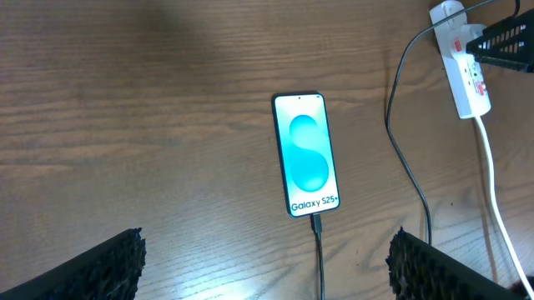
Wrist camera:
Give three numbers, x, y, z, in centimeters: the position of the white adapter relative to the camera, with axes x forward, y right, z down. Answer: (43.8, 30.6, -19.1)
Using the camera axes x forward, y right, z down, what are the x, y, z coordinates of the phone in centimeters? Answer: (35.9, 4.0, -5.6)
